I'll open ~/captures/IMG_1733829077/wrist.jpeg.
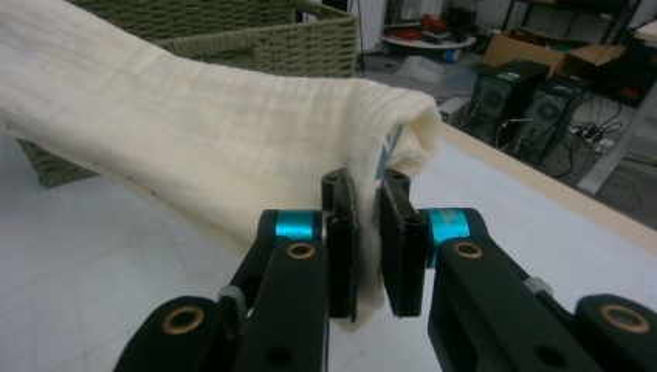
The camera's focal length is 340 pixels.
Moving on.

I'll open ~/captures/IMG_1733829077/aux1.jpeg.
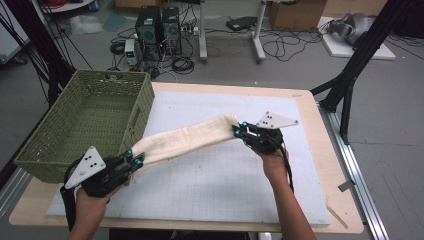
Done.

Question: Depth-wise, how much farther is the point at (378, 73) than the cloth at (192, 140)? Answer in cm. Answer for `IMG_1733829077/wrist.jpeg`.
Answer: It's 234.1 cm farther away.

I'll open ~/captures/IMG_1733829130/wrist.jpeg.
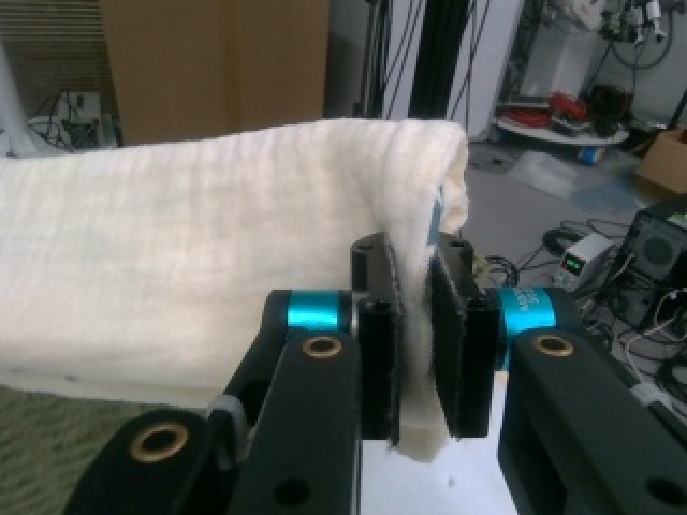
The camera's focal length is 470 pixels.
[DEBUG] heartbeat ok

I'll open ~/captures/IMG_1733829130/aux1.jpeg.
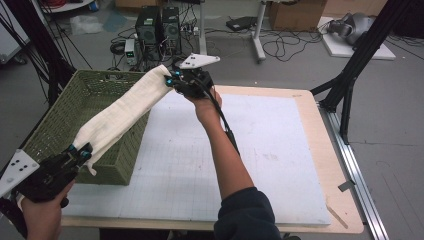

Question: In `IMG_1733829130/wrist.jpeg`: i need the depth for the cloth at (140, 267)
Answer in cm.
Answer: 17.3 cm.

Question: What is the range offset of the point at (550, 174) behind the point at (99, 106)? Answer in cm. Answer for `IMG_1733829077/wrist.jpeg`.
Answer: It's 138.0 cm farther away.

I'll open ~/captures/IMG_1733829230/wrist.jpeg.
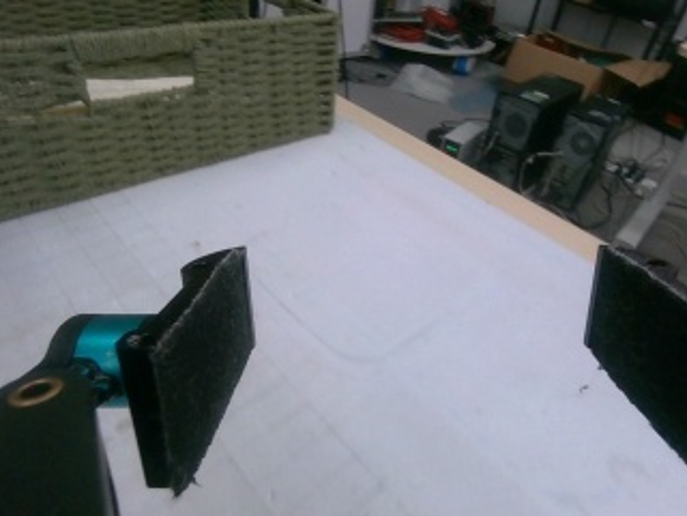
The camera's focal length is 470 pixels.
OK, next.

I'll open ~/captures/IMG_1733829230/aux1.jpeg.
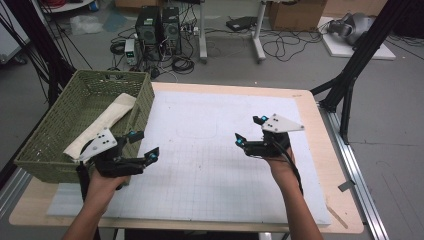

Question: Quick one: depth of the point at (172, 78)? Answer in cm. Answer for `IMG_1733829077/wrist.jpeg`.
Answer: Somewhere near 16.7 cm.

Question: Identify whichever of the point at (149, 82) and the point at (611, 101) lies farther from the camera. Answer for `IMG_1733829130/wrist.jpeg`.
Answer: The point at (611, 101) is deeper.

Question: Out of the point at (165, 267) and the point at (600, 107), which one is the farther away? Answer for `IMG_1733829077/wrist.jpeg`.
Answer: Farther: the point at (600, 107)

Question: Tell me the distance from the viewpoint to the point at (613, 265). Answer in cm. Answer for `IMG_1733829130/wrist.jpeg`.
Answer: I'd say 145.6 cm.

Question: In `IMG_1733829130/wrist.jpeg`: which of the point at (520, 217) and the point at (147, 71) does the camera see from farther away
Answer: The point at (520, 217), I'd say.

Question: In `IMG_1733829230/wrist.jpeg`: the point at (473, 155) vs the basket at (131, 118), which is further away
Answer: The point at (473, 155) is further away.

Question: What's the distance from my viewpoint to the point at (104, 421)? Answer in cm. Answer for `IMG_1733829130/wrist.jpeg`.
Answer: It's roughly 24.5 cm from the lens.

